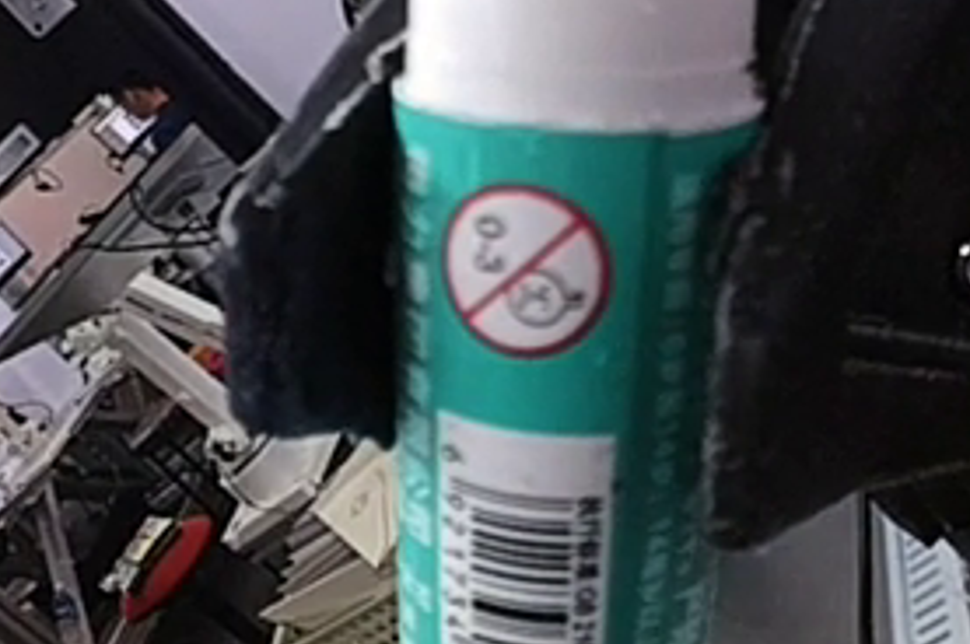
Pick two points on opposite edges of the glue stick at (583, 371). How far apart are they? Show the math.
Actual span ≈ 1.8 cm
Edges: (404, 371), (705, 371)
Span in pixels = 705 − 404 = 301 px
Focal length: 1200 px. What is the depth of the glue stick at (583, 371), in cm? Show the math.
Distance from the camera = focal length × actual span / span in pixels = 1200 × 1.8 / 301 = 7.2 cm
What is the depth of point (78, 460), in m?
3.530
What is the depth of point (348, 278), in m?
0.073
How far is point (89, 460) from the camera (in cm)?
354.3
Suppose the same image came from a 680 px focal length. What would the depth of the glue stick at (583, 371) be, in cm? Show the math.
Distance from the camera = focal length × actual span / span in pixels = 680 × 1.8 / 301 = 4.1 cm
